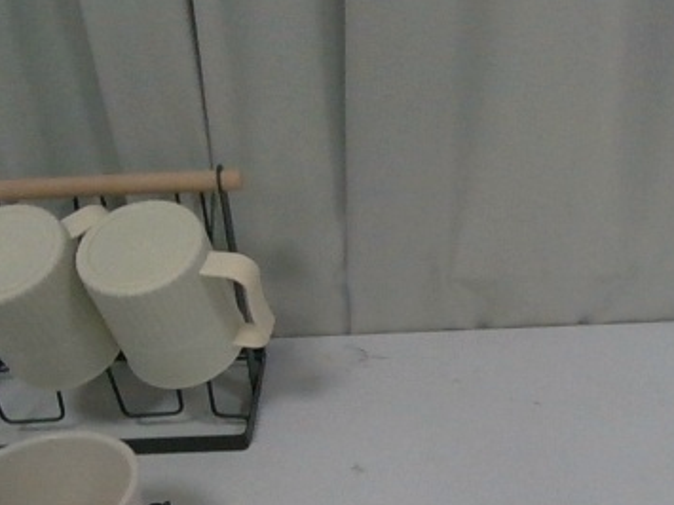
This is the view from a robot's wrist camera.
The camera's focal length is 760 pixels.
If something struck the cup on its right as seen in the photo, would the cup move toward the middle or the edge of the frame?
the edge
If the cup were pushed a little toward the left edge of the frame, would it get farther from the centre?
yes
